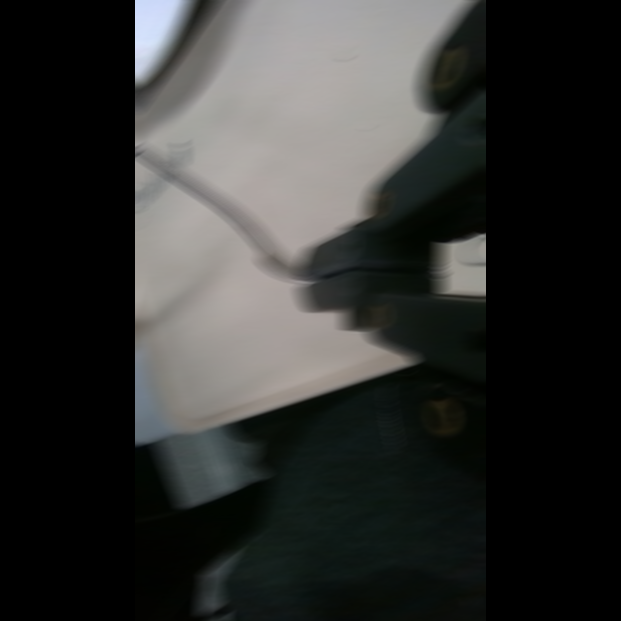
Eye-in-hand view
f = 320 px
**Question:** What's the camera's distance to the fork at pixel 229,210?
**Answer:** I'd estimate 0.234 m.

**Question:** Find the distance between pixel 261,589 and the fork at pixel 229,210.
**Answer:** Best guess: 0.266 m.

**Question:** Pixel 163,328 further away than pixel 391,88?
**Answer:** Yes

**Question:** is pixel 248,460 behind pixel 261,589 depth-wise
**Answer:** Yes

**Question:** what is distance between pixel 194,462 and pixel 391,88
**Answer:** It's about 1.515 m.

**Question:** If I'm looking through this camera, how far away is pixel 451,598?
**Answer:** Its depth is about 0.166 m.

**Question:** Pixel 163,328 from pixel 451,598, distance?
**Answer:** About 0.282 m.

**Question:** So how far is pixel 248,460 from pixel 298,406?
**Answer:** It's about 1.064 m.

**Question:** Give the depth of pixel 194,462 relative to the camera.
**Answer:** About 1.359 m from the camera.

